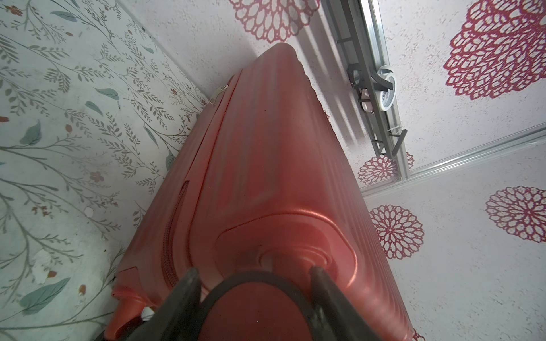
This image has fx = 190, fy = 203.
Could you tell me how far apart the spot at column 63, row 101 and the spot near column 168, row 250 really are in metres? Roughly 0.23 meters
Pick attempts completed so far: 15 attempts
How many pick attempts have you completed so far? 15 attempts
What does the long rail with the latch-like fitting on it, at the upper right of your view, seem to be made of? It seems to be made of metal.
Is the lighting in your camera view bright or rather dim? Rather dim
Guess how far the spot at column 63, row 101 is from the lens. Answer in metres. Roughly 0.24 meters
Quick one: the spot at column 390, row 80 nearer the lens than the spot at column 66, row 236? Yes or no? No
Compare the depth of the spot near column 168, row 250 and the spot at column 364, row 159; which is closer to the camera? The spot near column 168, row 250
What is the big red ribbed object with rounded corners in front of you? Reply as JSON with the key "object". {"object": "suitcase"}
